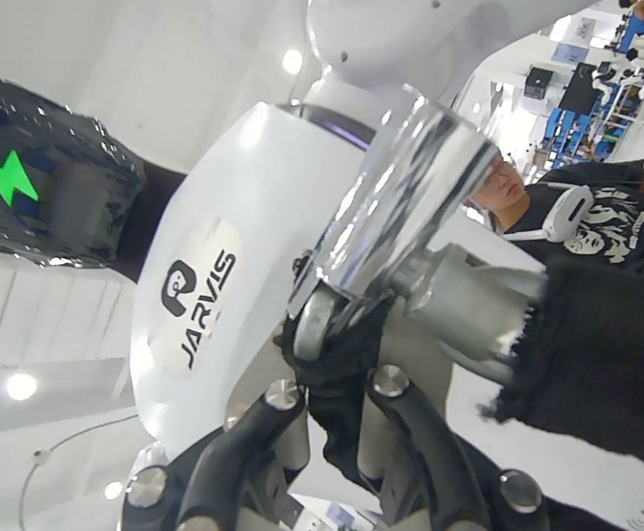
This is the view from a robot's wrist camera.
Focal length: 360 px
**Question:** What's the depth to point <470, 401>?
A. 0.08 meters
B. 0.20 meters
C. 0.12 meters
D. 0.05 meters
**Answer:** B

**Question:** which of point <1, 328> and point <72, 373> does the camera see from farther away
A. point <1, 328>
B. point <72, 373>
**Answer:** B

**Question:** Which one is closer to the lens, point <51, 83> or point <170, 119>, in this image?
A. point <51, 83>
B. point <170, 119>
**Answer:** A

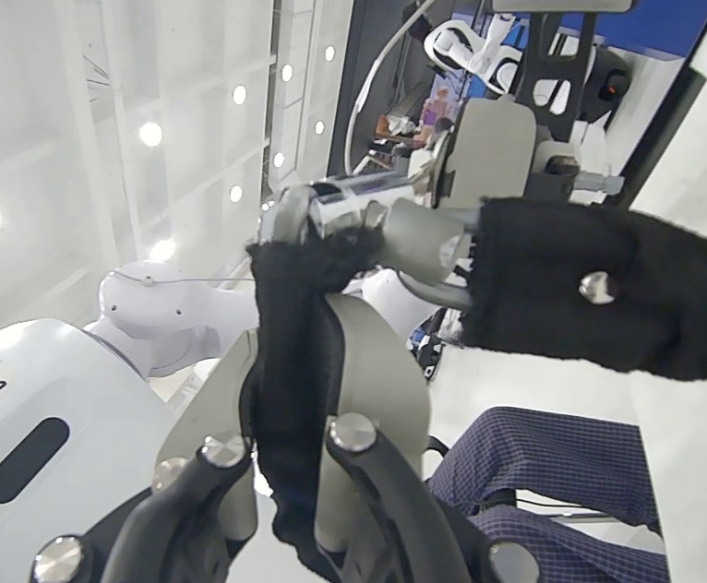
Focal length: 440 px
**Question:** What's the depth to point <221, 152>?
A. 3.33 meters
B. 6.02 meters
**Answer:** B

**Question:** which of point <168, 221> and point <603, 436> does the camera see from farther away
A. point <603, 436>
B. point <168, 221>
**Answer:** B

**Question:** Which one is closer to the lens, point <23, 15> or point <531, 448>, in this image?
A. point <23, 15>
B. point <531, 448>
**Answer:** B

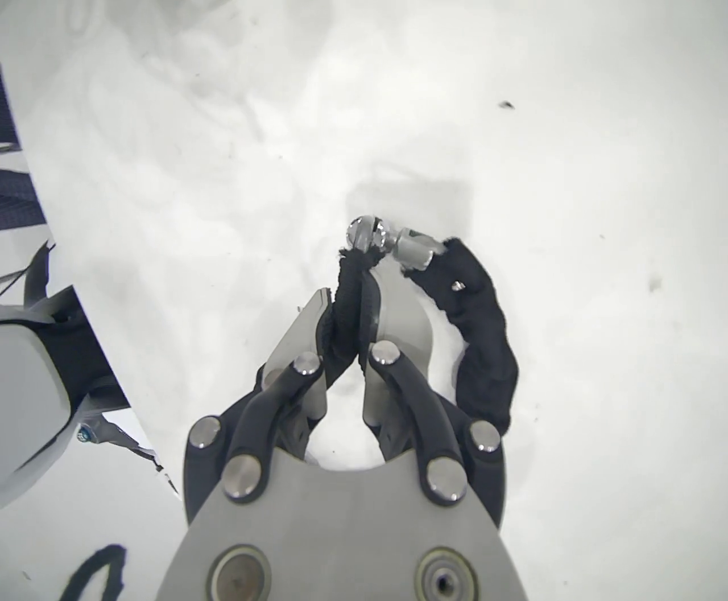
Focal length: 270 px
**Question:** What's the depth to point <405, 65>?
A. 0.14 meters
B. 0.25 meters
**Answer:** A

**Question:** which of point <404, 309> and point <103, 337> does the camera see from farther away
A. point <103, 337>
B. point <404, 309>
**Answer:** A

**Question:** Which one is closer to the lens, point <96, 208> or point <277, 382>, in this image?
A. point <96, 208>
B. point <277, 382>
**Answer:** B

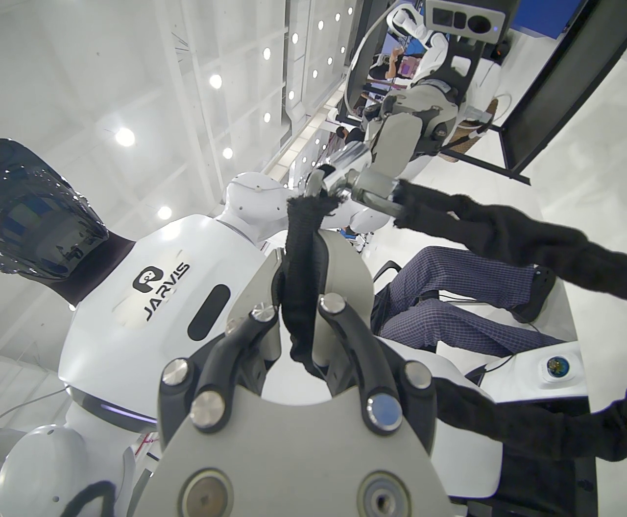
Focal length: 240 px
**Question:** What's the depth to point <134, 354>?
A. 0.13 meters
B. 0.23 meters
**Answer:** B

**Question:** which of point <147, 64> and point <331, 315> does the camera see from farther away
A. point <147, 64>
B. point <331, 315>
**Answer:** A

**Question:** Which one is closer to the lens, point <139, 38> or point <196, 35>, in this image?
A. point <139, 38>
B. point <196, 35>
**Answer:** A

